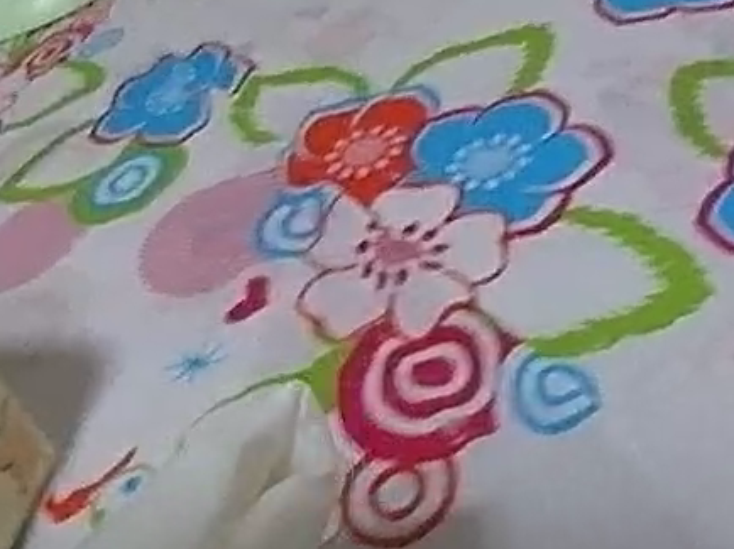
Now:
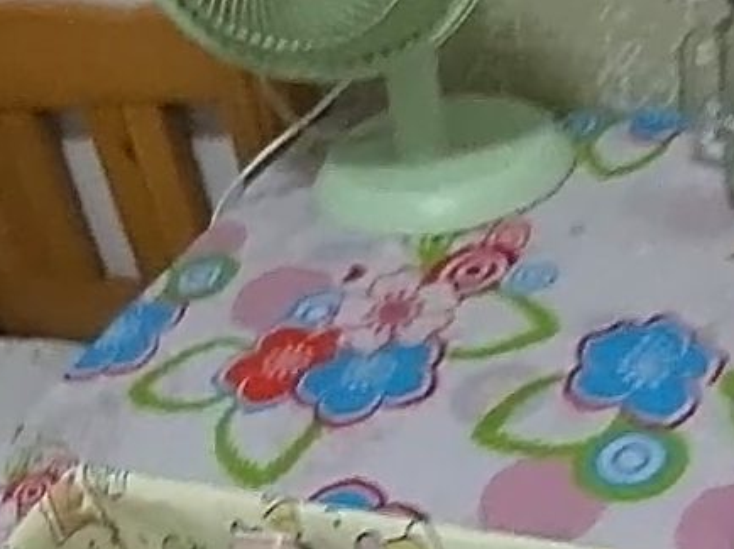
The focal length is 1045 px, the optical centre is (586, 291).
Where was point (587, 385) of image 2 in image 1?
[111, 125]
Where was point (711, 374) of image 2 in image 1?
[233, 85]
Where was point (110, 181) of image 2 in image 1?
out of view
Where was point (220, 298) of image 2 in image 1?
out of view
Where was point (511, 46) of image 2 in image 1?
out of view
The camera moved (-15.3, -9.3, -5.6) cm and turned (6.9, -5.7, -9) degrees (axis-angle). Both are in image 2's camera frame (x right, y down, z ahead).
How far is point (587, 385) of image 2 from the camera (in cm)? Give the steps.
Same point in image 1: (111, 125)
Lens distortion: too large to triangulate
Depth ≈ 49.3 cm
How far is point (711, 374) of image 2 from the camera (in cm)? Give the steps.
Same point in image 1: (233, 85)
Lens distortion: too large to triangulate
Depth ≈ 49.2 cm
